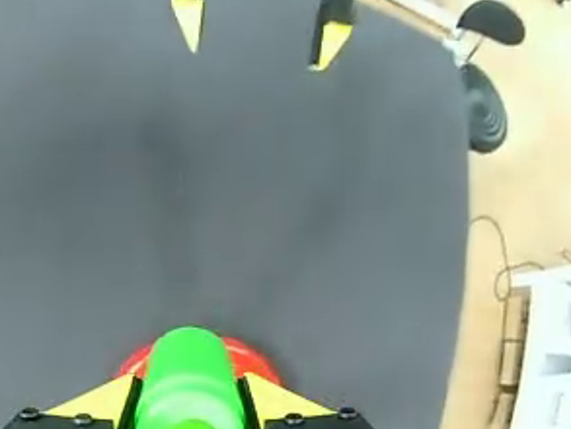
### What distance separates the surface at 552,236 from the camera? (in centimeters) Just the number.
170.6

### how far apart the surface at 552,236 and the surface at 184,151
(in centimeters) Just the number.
194.0

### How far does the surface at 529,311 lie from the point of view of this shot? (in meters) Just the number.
1.453

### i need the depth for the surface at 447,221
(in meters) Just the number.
0.484

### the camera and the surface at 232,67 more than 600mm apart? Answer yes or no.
no

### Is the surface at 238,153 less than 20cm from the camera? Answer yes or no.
no

